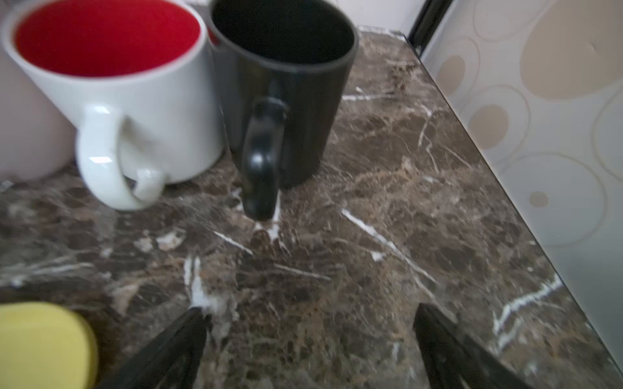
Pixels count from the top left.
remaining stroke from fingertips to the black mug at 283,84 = 5 cm.
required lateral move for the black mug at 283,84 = Left.
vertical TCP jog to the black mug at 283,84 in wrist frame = Up: 8 cm.
